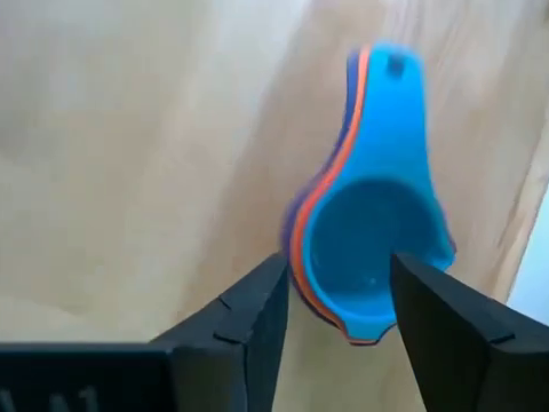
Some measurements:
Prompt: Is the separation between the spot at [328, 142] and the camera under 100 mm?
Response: No.

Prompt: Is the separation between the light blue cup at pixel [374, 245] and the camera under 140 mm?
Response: No.

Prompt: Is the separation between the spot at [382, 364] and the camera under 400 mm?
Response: Yes.

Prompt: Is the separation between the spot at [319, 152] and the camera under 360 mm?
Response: Yes.

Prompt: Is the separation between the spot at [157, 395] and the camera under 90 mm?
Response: Yes.

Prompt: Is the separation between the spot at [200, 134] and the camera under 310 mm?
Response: Yes.

